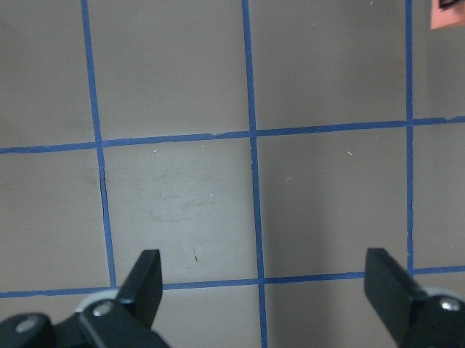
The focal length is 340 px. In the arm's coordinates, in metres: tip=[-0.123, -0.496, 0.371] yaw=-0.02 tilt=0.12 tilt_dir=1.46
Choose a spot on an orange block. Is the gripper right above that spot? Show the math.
Orange block: at (454, 16)
Going straight down, the gripper lands at: (248, 177)
Error right in the picture ≈ 0.217 m
Error up in the picture ≈ 0.185 m
Picture right, in the arm's axes = (cos(yaw), sin(yaw)) = (cos(-0.02), sin(-0.02)) = (1.000, -0.020)
Picture up, in the arm's axes = (-sin(yaw), cos(yaw)) = (0.020, 1.000)
Move = error right × picture right + error up × picture up = 0.217 × (1.000, -0.020) + 0.185 × (0.020, 1.000) = (0.221, 0.181) m
Target = tip + move = (-0.123, -0.496) + (0.221, 0.181) = (0.098, -0.315) m
Length of the move = √(0.221² + 0.181²) = 0.286 m
Lined up (within 0.02 m)? 0.286 ≥ 0.02, so no
